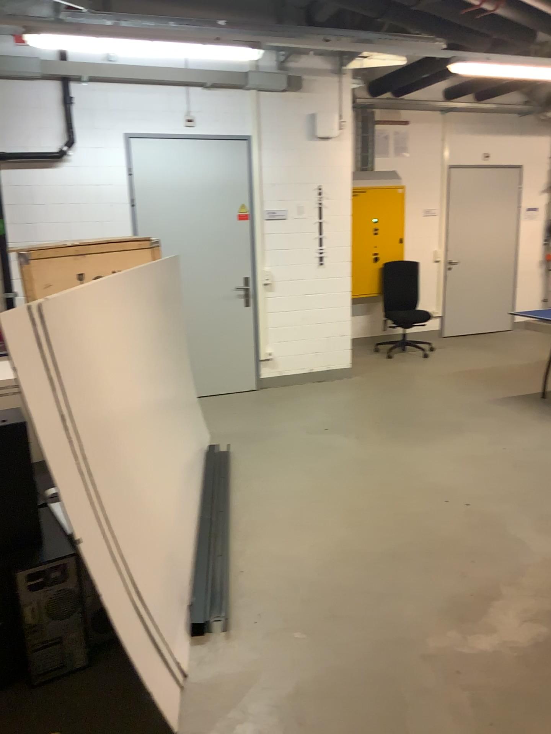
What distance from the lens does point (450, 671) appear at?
6.97 feet

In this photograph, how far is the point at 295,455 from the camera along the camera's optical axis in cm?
418

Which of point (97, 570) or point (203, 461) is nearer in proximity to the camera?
point (97, 570)

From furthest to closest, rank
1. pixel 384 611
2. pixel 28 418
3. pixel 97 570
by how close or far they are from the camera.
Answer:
pixel 384 611
pixel 97 570
pixel 28 418

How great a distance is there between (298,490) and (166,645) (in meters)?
1.61

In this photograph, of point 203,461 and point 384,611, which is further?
point 203,461

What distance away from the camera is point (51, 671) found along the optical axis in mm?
2145

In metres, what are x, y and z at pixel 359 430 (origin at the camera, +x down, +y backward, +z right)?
(0.54, -4.65, 0.64)

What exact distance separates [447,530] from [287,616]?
106 centimetres

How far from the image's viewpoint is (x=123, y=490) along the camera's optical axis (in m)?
2.29

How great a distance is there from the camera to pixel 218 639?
2336mm

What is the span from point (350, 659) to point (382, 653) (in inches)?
4.8

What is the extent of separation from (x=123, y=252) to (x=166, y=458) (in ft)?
4.55

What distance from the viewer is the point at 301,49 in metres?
4.38

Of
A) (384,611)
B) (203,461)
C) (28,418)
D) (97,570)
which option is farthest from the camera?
(203,461)

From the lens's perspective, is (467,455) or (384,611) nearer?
(384,611)

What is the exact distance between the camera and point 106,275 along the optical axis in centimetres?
272

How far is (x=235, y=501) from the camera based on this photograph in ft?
11.5

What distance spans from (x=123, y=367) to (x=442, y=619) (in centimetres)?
168

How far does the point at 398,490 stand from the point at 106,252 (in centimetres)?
227

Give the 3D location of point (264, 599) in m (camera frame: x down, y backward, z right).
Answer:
(1.02, -2.57, -0.04)

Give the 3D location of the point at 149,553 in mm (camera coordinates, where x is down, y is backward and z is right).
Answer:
(750, -2344, -482)

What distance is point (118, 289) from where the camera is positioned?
274 centimetres
